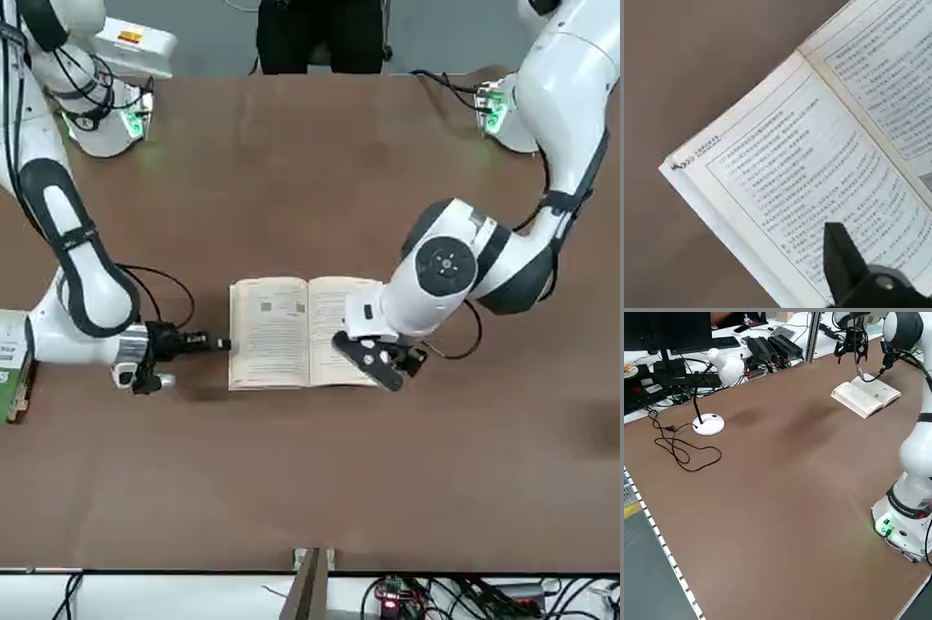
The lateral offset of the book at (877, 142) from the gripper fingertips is 129 mm to the right.
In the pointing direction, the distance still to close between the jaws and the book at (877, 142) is 170 mm.
